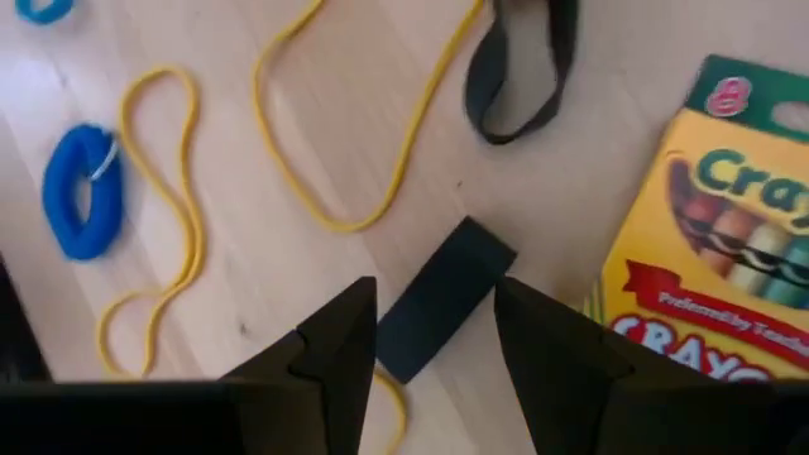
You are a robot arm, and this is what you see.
Q: in the gripper's frame, how should the end effector translate to align with the blue loop clip seen at <85, 153>?
=> left by 15.0 cm and up by 2.2 cm
Give me the in-plane correction for aiming the gripper at the yellow-green crayon box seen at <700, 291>.
=> right by 6.5 cm and up by 0.4 cm
